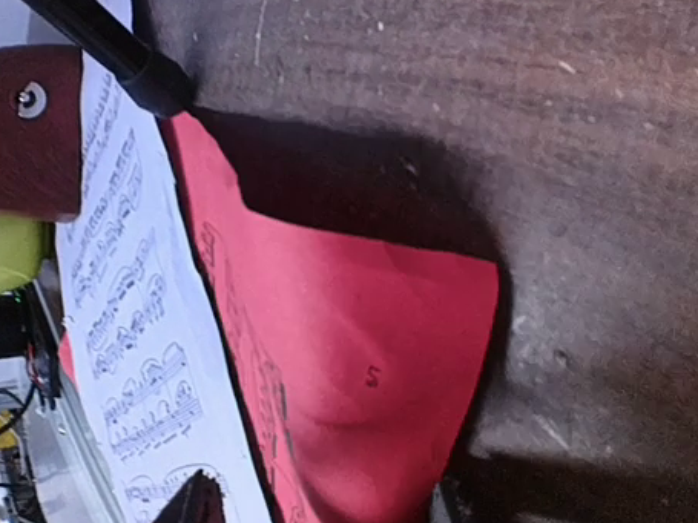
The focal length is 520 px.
In camera coordinates, pixel (151, 371) has a depth of 209 millimetres.
The camera sees pixel (45, 134) at a depth of 252 millimetres.
The image puts pixel (128, 8) at a depth of 193 millimetres.
Pixel (128, 8) and pixel (198, 270) are 127 millimetres apart.
A straight line from pixel (230, 330) to pixel (665, 307) would be 114 millimetres long.
The image puts pixel (230, 330) at a depth of 147 millimetres.
The segment joining pixel (151, 371) and pixel (164, 131) has a length of 103 millimetres.
